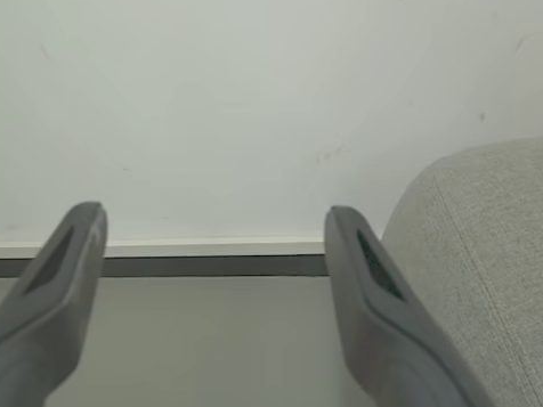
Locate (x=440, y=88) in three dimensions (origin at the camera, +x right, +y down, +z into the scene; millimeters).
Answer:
(207, -144, 709)

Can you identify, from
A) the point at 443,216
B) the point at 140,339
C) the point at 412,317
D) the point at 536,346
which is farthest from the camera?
the point at 140,339

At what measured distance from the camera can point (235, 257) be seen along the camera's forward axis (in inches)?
33.17

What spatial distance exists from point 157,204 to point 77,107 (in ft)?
0.590

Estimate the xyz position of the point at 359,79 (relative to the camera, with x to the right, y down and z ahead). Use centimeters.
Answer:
(10.7, -15.6, 70.3)

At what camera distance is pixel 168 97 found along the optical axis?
2.364 ft

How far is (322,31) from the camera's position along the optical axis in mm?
672

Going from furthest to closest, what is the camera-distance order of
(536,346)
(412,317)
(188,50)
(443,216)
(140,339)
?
(140,339) > (188,50) > (443,216) > (536,346) > (412,317)

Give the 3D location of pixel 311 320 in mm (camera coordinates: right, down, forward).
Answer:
(53, 162, 792)

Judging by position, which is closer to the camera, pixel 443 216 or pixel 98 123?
pixel 443 216

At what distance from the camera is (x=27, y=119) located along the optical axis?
74.0cm

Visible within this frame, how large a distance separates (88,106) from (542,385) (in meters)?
0.620

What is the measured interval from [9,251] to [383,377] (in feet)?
2.884

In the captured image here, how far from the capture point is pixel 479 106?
722mm

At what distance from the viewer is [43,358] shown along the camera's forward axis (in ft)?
0.265

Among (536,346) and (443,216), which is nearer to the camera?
(536,346)

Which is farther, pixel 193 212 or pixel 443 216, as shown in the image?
pixel 193 212

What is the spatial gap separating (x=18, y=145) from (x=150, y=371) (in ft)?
1.188

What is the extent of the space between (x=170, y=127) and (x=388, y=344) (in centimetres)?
69.1

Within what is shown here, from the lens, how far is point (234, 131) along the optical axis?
0.747 metres

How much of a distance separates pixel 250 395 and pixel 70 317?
0.645m

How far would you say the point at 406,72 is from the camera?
2.295 ft

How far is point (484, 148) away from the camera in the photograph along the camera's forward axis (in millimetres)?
495
